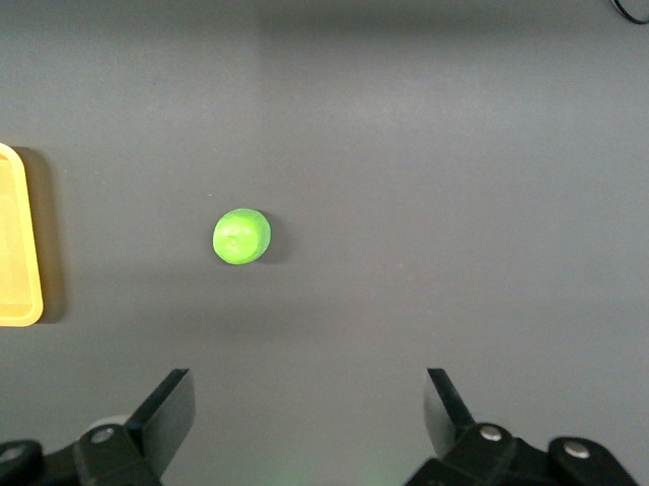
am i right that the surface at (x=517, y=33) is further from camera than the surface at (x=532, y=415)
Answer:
no
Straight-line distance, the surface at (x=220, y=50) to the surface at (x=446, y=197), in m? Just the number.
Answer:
0.365
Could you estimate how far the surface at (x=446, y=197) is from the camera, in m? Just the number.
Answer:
0.553
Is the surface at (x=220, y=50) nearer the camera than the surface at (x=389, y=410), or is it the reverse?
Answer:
surface at (x=220, y=50)
